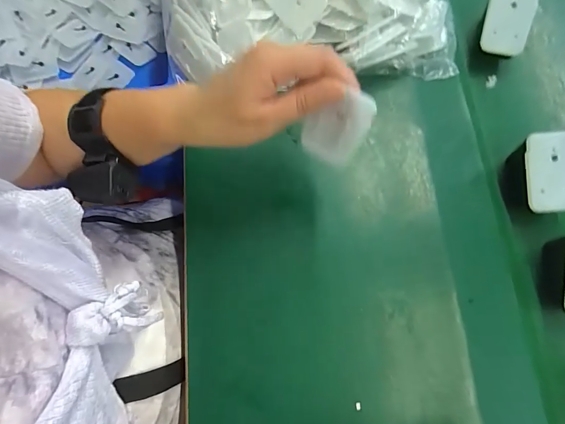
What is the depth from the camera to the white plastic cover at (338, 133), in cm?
23.3
